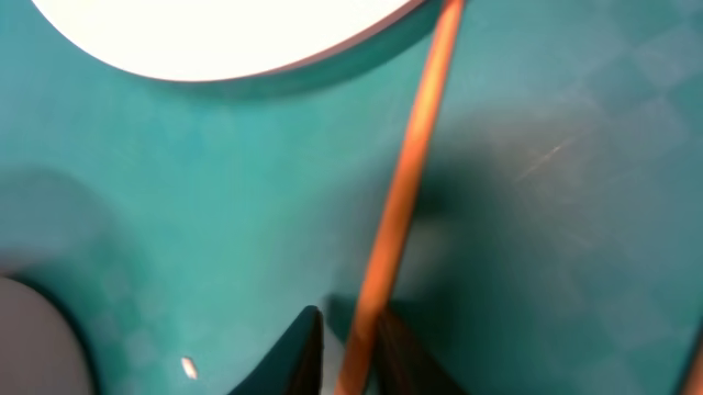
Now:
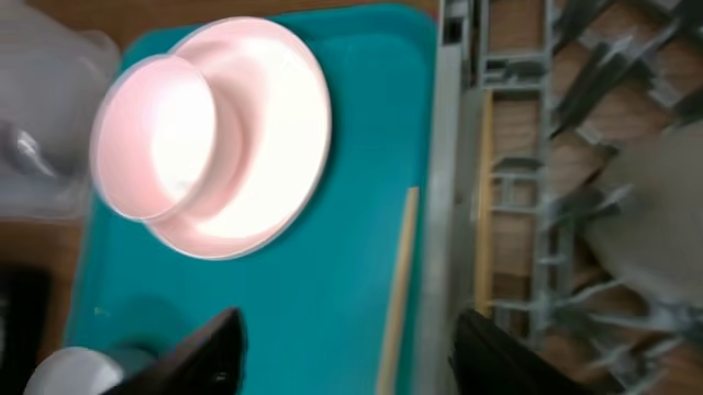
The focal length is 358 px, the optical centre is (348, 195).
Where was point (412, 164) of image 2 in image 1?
out of view
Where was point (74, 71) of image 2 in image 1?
out of view
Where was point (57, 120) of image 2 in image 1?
out of view
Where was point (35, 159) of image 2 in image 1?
out of view
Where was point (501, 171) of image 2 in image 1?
out of view
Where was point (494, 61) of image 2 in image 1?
out of view
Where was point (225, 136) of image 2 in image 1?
out of view
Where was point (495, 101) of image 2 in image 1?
out of view
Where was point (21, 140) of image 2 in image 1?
out of view
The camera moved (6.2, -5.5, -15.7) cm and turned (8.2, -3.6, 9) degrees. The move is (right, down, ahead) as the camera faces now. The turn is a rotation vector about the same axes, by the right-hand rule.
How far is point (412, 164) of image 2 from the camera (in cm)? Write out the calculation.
Match in image 1: out of view, so can't triangulate
Depth ≈ 23.3 cm
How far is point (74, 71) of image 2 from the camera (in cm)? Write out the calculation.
Match in image 1: out of view, so can't triangulate
Depth ≈ 32.8 cm
